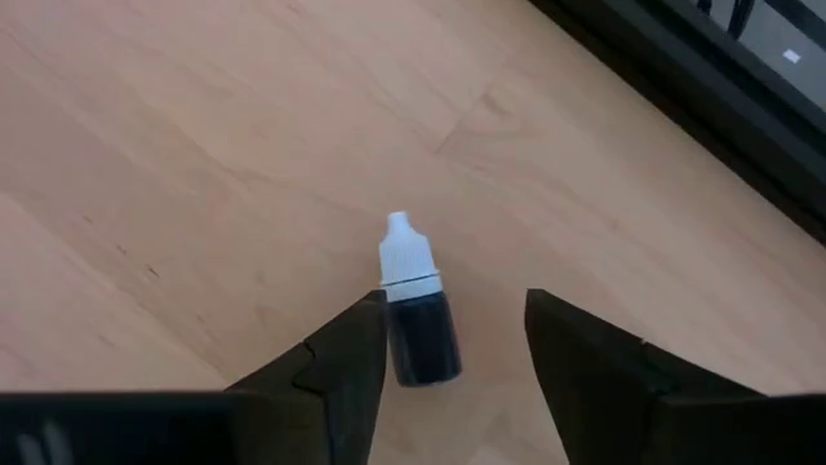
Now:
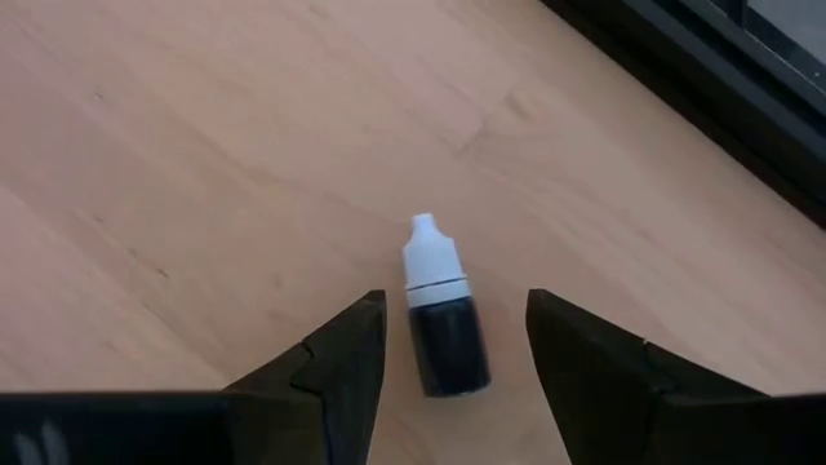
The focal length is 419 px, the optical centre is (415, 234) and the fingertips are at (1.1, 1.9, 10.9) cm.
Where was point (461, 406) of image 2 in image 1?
[434, 394]
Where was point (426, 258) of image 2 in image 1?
[401, 256]
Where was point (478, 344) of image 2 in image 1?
[449, 336]
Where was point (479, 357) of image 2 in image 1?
[451, 348]
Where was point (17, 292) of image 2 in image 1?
[16, 291]
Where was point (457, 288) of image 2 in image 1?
[430, 284]
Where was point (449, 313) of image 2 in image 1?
[422, 308]
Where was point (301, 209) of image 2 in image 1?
[284, 209]
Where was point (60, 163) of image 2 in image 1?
[54, 168]
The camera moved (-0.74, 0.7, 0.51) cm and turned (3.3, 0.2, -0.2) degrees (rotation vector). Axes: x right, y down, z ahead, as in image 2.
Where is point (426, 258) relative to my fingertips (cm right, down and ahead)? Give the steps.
In image 1: (401, 256)
Lens distortion: small
Without the rotation = (401, 256) rotated by (-3.3, -0.2, 0.2) degrees = (399, 280)
Shift in x = 399 − 426 = -27 px
Pixels from centre = 399 − 415 = -16 px
Depth = (focal length × move right − pixels from centre × move ahead) ÷ shift = (419 × (-0.74) − (-16) × 0.51) ÷ (-27) = (-310.06 − (-8.16)) ÷ (-27) = -301.9 ÷ (-27) = 11.2 cm
Right of the camera = (x − centre x) × depth ÷ focal length = (426 − 415) × 11.2 ÷ 419 = 0.3 cm
Down from the camera = (y − centre y) × depth ÷ focal length = (258 − 234) × 11.2 ÷ 419 = 0.6 cm
From the fingertips = (right, down, depth) − fingertips = (0.3, 0.6, 11.2) − (1.1, 1.9, 10.9) = (-0.8, -1.3, 0.3) cm
Between the fingers? maybe
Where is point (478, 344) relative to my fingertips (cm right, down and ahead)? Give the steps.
In image 1: (449, 336)
Lens distortion: small
Without the rotation = (449, 336) rotated by (-3.3, -0.2, 0.2) degrees = (448, 362)
Shift in x = 448 − 478 = -30 px
Pixels from centre = 448 − 415 = 33 px
Depth = (focal length × move right − pixels from centre × move ahead) ÷ shift = (419 × (-0.74) − 33 × 0.51) ÷ (-30) = (-310.06 − 16.83) ÷ (-30) = -326.89 ÷ (-30) = 10.9 cm
Right of the camera = (x − centre x) × depth ÷ focal length = (478 − 415) × 10.9 ÷ 419 = 1.6 cm
Down from the camera = (y − centre y) × depth ÷ focal length = (344 − 234) × 10.9 ÷ 419 = 2.9 cm
From the fingertips = (right, down, depth) − fingertips = (1.6, 2.9, 10.9) − (1.1, 1.9, 10.9) = (0.5, 1.0, 0.0) cm
Between the fingers? yes
